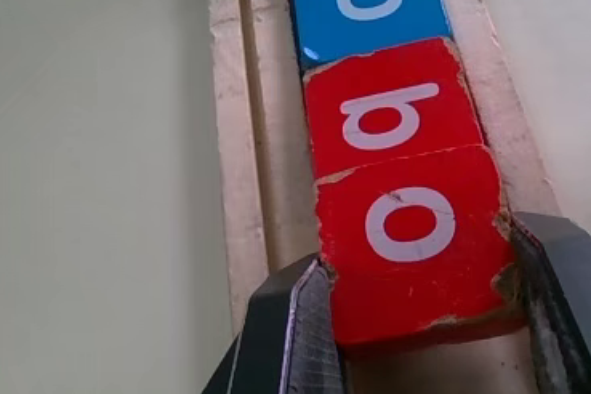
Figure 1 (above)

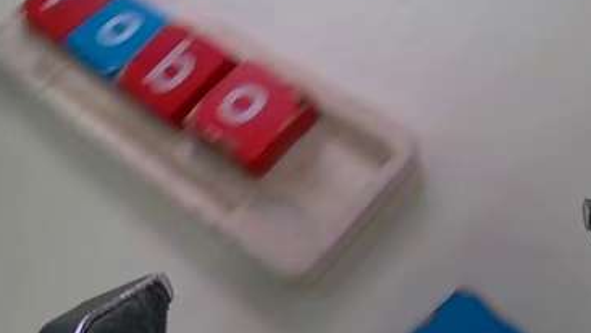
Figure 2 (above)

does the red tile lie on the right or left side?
left
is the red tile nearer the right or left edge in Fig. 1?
right
